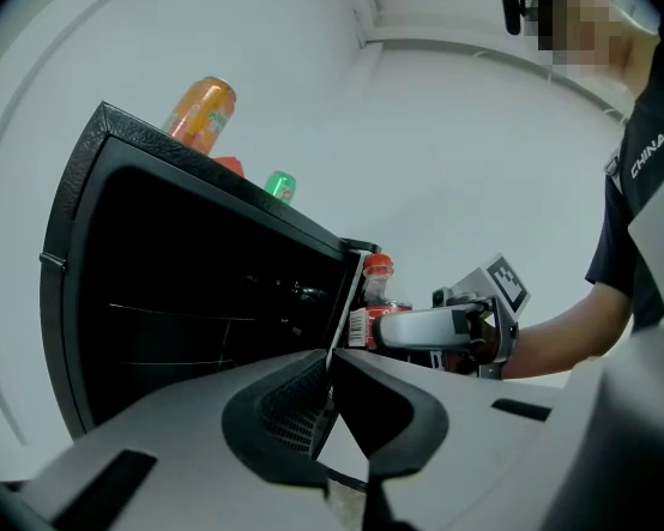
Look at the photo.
Question: What is the distance between the camera and point (356, 162) (centimeters)?
Answer: 65.5 cm

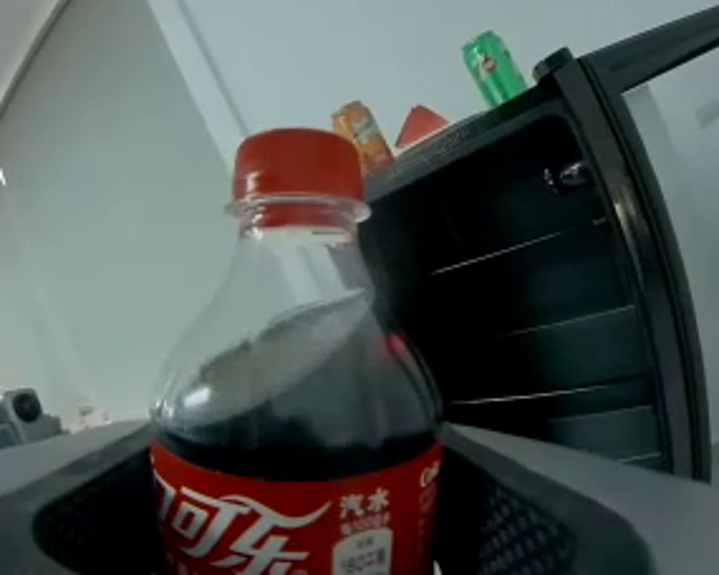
Question: What is the distance between the camera and point (134, 319) (centimeters)?
Answer: 142.1 cm

